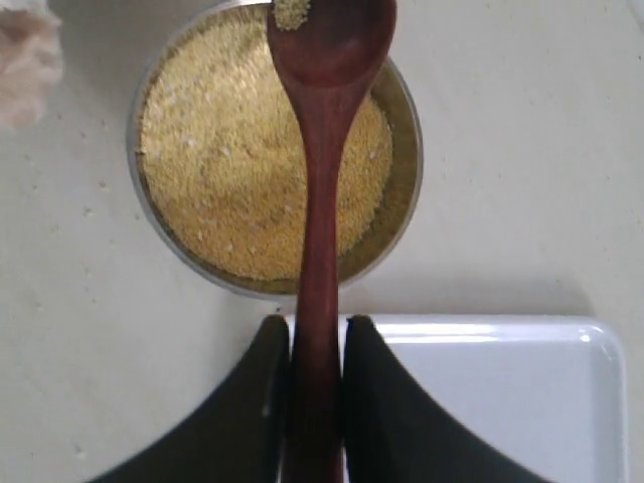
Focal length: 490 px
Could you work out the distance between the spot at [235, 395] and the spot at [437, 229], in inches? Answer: ~9.9 in
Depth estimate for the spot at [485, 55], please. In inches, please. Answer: ~13.2 in
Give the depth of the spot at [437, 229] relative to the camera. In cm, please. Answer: ~31.6 cm
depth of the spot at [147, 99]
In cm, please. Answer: ~21.7 cm
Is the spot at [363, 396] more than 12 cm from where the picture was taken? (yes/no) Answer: no
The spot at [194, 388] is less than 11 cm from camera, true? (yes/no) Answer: no
